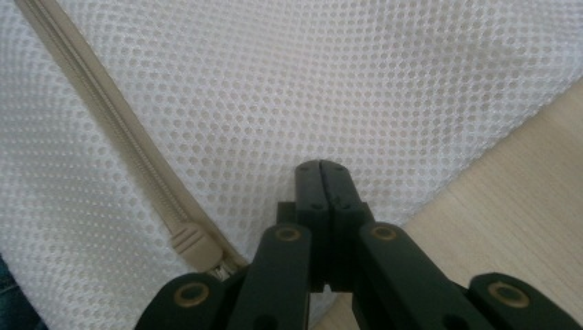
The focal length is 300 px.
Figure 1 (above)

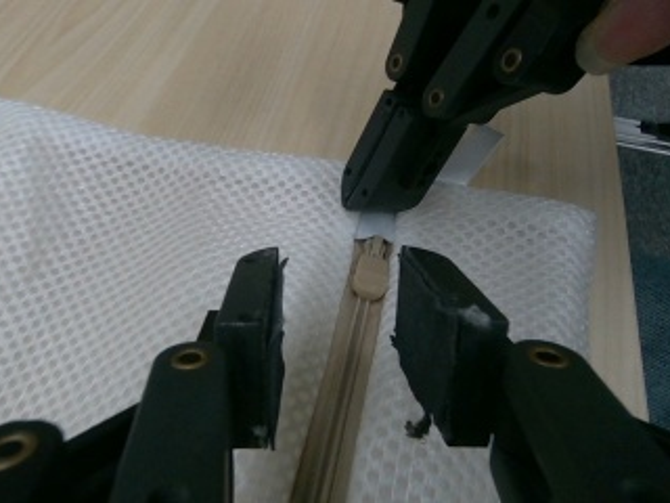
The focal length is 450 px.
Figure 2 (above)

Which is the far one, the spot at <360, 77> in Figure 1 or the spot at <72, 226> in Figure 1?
The spot at <360, 77> in Figure 1.
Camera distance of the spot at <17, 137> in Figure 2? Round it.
6 in.
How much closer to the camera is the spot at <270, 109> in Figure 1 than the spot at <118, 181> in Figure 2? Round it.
1 in.
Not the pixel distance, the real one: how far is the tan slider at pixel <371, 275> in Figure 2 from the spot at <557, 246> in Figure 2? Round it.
2 in.
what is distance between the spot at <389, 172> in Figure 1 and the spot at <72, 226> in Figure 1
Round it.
5 in.
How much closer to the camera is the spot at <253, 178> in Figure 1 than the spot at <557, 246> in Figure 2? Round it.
1 in.
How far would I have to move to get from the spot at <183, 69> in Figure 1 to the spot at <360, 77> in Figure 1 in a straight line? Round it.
3 in.
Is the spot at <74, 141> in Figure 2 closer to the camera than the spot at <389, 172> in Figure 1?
Nope.
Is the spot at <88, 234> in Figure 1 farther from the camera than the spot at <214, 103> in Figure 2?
Nope.
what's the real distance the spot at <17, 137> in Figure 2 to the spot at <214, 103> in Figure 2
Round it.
3 in.
